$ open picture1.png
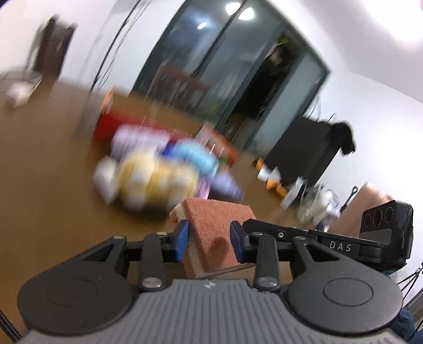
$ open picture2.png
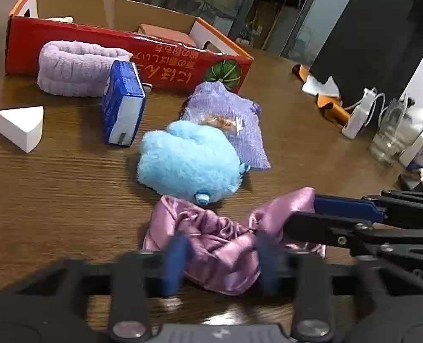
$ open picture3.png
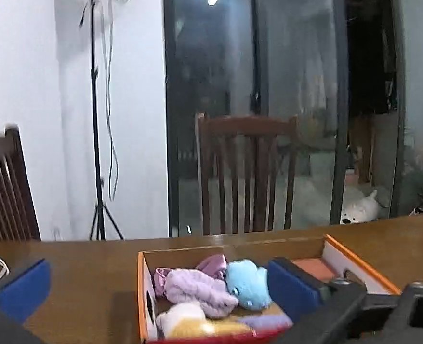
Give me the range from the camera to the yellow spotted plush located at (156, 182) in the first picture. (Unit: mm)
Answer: The yellow spotted plush located at (156, 182) in the first picture sits about 231 millimeters away.
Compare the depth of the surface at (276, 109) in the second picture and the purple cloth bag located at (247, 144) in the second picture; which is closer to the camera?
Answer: Going with the purple cloth bag located at (247, 144) in the second picture.
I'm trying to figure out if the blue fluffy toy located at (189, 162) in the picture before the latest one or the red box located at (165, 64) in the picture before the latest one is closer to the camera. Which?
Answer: The blue fluffy toy is nearer.
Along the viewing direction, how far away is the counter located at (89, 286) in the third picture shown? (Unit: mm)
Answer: I'd estimate 560 millimeters.
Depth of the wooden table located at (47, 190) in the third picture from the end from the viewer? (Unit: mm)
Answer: It's roughly 179 millimeters from the lens.
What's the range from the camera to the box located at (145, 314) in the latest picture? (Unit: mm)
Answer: I'd say 388 millimeters.
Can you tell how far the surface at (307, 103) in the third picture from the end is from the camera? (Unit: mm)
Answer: It's about 2672 millimeters away.
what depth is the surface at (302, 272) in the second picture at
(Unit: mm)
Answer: 90 millimeters.
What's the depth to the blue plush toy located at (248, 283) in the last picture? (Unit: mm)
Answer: 506 millimeters, roughly.
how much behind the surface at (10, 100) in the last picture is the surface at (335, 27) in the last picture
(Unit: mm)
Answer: Something like 1073 millimeters.
